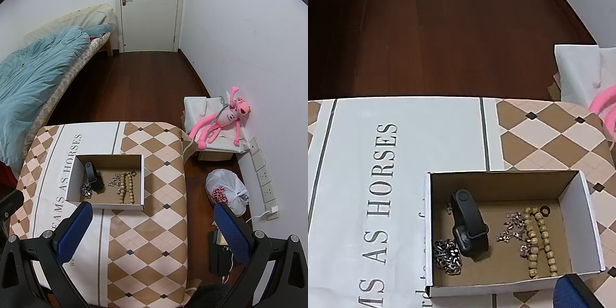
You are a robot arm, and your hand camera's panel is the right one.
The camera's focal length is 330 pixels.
how long is the black smartwatch @ x=470, y=230
[cm] Answer in JSON.
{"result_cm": 7.5}
